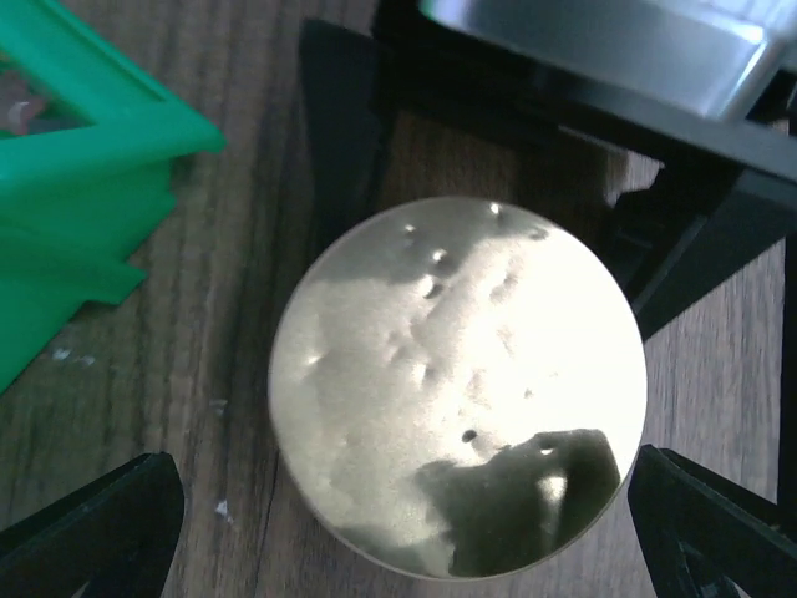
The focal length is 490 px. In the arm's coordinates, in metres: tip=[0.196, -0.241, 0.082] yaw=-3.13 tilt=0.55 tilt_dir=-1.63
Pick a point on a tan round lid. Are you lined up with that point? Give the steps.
Tan round lid: at (457, 391)
Spot straight below the gripper: (405, 473)
Offset right in the picture ≈ 0.012 m
Offset up in the picture ≈ 0.017 m
Picture right, in the arm's axes = (cos(yaw), sin(yaw)) = (cos(-3.13), sin(-3.13)) = (-1.000, -0.012)
Picture up, in the arm's axes = (-sin(yaw), cos(yaw)) = (0.012, -1.000)
Move = offset right × picture right + offset up × picture up = 0.012 × (-1.000, -0.012) + 0.017 × (0.012, -1.000) = (-0.012, -0.017) m
Goal = tip + move = (0.196, -0.241) + (-0.012, -0.017) = (0.184, -0.258) m
Distance to move = √((-0.012)² + (-0.017)²) = 0.021 m
Lined up (within 0.02 m)? 0.021 ≥ 0.02, so no
